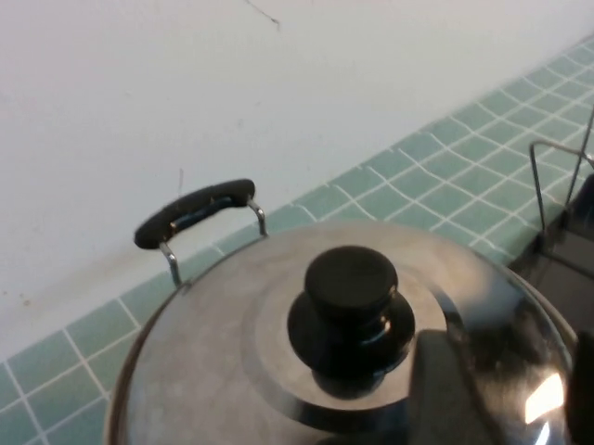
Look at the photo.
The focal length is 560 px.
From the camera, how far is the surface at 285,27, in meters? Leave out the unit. 0.448
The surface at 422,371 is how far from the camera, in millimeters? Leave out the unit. 98
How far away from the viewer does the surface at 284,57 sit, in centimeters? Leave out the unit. 46.2
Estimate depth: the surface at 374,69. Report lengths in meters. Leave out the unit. 0.538
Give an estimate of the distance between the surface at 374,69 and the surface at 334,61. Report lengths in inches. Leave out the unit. 2.2
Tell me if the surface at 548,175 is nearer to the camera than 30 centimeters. No.
